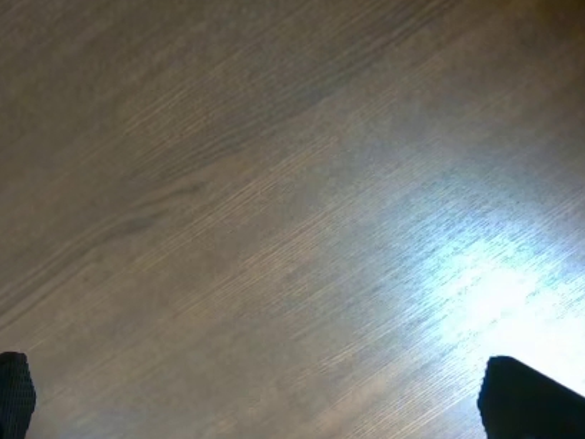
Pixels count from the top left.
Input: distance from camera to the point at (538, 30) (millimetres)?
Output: About 372 millimetres.
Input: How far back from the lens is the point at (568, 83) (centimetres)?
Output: I'd say 38.4 centimetres.
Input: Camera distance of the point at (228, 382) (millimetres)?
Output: Close to 394 millimetres.
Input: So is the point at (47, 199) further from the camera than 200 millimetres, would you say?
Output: Yes.
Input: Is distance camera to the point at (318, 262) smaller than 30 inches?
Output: Yes.
